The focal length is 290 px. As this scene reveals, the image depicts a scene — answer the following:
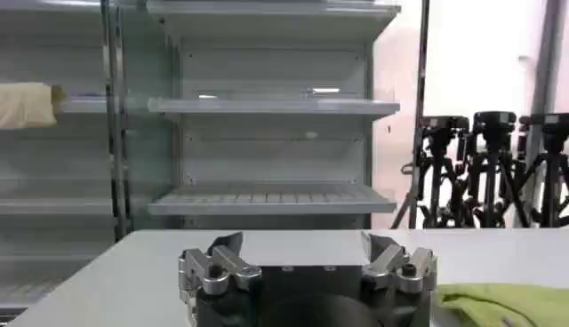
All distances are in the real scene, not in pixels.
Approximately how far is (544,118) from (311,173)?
1.054 m

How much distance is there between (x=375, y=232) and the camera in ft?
2.028

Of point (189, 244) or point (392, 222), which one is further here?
point (392, 222)

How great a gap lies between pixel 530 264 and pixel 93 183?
1.474 m

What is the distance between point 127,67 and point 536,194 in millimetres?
1817

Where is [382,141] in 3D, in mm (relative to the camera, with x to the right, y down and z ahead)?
(476, -125, 1435)

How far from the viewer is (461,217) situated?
113.4cm

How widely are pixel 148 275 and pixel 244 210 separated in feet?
2.086

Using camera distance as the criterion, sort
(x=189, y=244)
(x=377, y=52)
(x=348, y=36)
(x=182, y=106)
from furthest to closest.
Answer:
(x=377, y=52)
(x=348, y=36)
(x=182, y=106)
(x=189, y=244)

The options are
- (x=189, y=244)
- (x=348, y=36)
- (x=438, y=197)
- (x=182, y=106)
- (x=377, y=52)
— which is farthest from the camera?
(x=377, y=52)

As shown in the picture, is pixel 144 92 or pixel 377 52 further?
pixel 377 52

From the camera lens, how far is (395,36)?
1.491 meters

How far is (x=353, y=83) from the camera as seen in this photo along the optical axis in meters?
1.427

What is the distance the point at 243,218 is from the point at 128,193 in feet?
1.867

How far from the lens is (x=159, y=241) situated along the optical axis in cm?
55.8

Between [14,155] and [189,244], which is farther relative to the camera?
[14,155]

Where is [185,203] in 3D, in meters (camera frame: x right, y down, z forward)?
(-0.365, 0.134, 1.069)

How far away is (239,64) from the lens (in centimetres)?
138.0

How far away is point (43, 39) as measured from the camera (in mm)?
1318

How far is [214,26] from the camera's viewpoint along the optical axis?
3.832 feet

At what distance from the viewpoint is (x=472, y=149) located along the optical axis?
47.52 inches

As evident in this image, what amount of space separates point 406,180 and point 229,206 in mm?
892

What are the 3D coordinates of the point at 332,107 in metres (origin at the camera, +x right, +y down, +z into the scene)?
(0.164, -0.211, 1.032)
